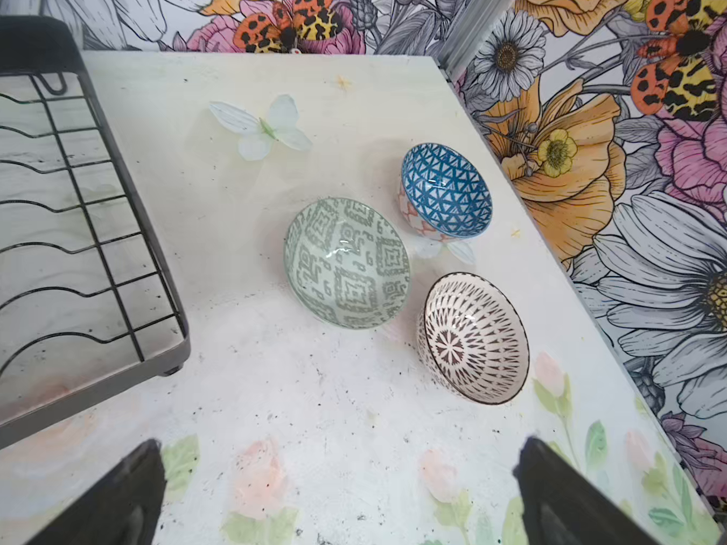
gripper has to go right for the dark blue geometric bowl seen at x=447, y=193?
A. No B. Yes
B
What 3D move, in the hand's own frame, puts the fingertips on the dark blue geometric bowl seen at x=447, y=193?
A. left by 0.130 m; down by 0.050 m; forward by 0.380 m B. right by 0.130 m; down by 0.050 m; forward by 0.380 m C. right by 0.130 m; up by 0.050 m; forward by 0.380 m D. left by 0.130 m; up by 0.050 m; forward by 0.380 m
B
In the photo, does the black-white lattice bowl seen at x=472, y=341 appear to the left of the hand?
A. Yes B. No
B
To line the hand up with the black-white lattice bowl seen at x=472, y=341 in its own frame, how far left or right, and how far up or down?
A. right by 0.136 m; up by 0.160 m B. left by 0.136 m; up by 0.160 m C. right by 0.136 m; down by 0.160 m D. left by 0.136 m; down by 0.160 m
C
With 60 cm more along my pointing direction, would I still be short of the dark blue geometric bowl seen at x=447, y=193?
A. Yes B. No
B
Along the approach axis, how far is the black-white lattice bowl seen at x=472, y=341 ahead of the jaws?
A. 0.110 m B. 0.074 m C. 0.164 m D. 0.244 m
D
